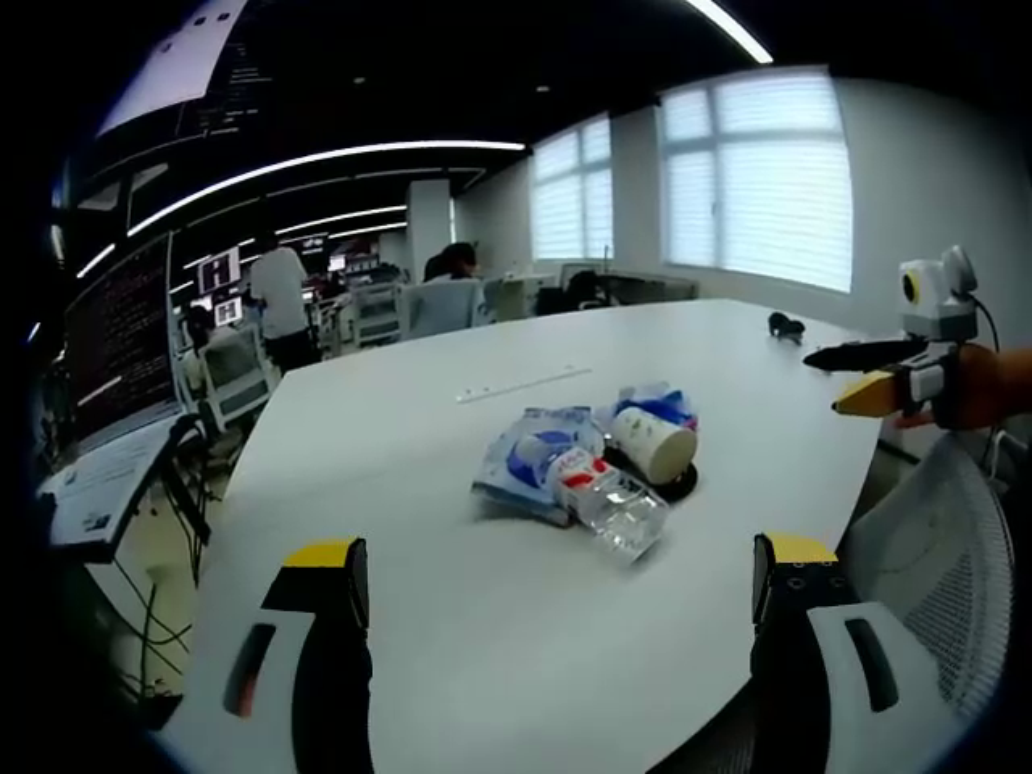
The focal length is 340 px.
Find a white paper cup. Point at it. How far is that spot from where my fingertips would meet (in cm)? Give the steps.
Where the fingertips would meet: pixel (541, 529), depth ≈ 12.4 cm
White paper cup: pixel (661, 447), depth ≈ 32.4 cm
Ahead = object depth - fingertip depth = 32.4 - 12.4 = 20.0 cm
Right of the fingertips ≈ 11.5 cm
Down from the fingertips ≈ -0.1 cm
Straight-line distance = sqrt(ahead^2 + right^2 + down^2) = sqrt(20.0^2 + 11.5^2 + (-0.1)^2) = 23.1 cm
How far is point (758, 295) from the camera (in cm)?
210.9
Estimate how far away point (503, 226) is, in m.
5.06
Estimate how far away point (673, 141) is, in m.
2.21
